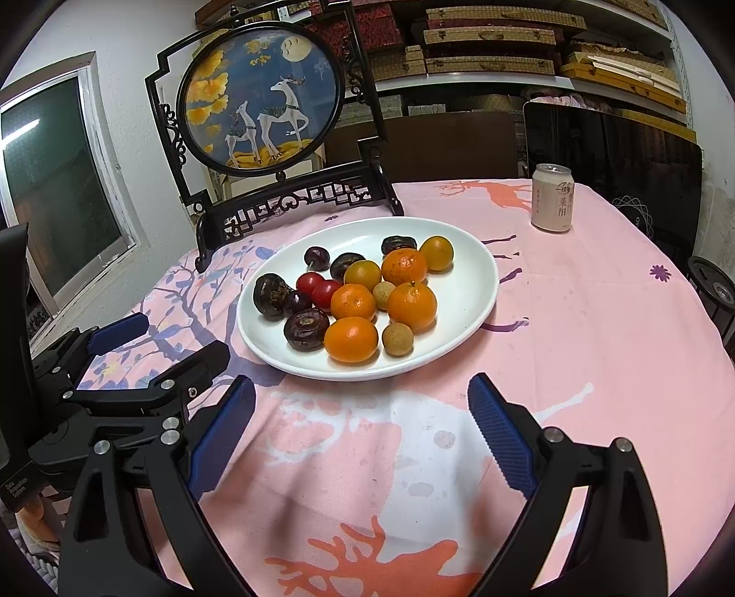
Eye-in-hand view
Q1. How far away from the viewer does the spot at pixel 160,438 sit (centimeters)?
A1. approx. 6.1 cm

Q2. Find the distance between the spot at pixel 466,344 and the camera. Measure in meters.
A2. approx. 0.218 m

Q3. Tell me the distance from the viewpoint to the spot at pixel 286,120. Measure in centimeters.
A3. approx. 40.9 cm

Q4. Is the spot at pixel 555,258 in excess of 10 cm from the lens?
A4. yes

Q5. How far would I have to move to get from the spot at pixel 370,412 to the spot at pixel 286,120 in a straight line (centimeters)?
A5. approx. 47.3 cm

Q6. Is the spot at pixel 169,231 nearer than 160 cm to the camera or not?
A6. yes

